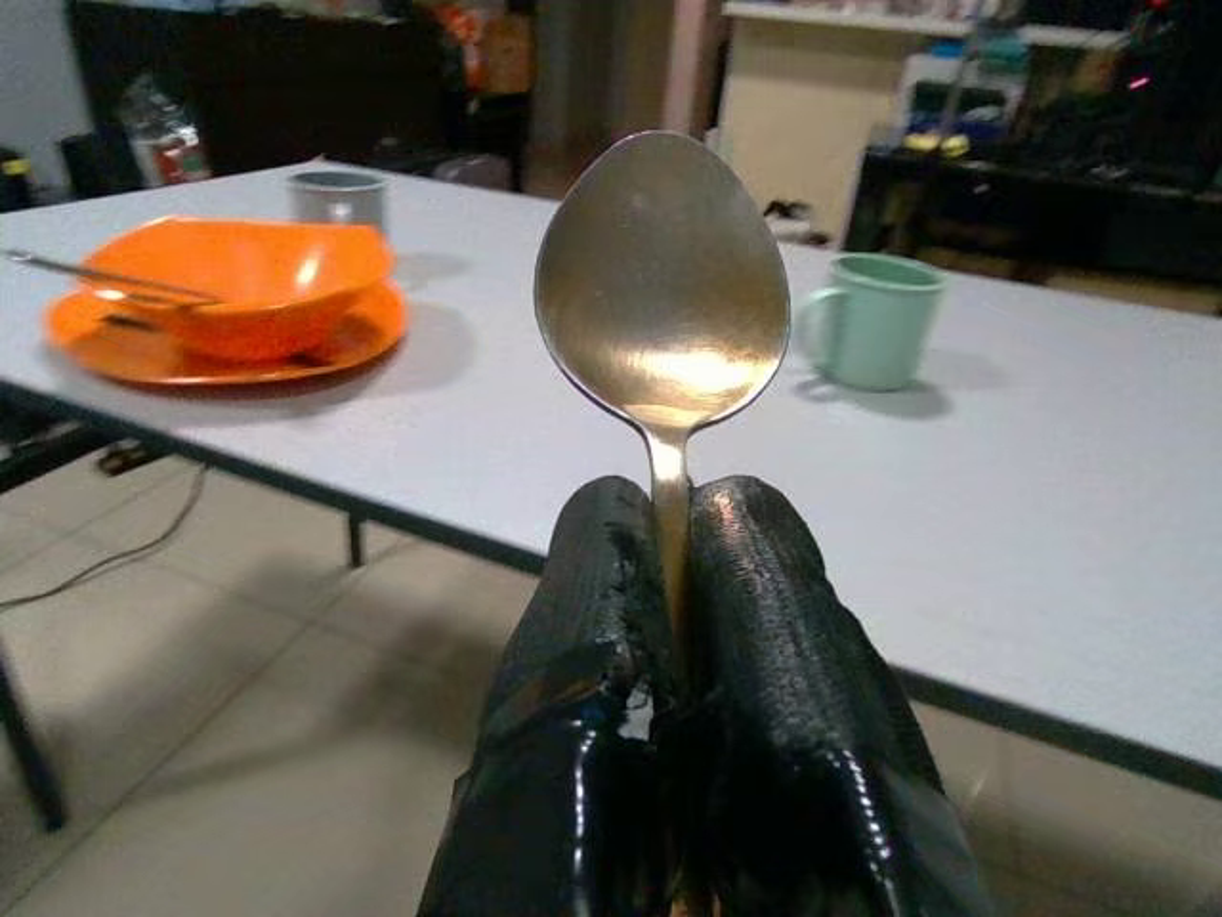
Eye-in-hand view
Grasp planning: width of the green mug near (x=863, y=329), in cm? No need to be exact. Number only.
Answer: 8
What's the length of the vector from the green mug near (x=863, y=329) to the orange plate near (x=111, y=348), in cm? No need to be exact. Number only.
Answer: 47
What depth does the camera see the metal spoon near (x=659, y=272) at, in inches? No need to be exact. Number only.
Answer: 5
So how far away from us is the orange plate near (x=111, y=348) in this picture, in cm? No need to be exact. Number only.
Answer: 47
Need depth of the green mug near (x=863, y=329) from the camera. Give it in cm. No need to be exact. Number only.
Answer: 50
